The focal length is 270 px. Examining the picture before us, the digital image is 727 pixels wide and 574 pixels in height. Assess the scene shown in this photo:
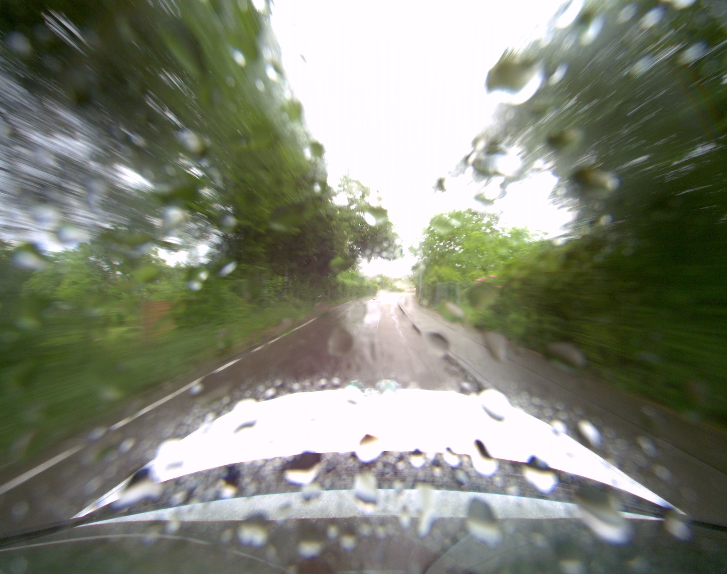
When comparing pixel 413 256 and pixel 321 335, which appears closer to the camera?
pixel 321 335

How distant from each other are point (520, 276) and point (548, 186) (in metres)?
3.42

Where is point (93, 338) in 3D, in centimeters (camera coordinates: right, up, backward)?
(-353, -67, -349)

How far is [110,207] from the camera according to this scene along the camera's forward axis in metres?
3.65

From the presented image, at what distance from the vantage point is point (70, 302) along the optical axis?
3.24m

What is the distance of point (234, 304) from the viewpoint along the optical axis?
7.58m

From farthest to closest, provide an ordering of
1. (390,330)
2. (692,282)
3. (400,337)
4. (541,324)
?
(390,330), (400,337), (541,324), (692,282)

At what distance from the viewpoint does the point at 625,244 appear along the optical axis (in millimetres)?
3516

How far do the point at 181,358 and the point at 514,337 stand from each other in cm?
675

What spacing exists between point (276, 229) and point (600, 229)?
22.3ft

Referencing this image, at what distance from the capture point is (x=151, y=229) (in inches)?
176

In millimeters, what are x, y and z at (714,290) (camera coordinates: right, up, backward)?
(3207, -49, -2523)

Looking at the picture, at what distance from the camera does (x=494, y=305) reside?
27.8ft

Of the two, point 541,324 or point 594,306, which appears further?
point 541,324

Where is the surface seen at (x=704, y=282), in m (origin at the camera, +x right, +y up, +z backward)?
(3.31, 0.03, -2.68)

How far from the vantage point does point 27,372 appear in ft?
8.94

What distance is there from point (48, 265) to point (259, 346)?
16.6 feet

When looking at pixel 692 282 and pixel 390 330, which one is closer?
pixel 692 282

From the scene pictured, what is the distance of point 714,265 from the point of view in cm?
257

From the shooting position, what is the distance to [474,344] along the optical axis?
6297 millimetres

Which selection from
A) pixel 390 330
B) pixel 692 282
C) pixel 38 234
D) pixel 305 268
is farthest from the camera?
pixel 305 268

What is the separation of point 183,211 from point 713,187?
7.36 m

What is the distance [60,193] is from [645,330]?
7.50 meters
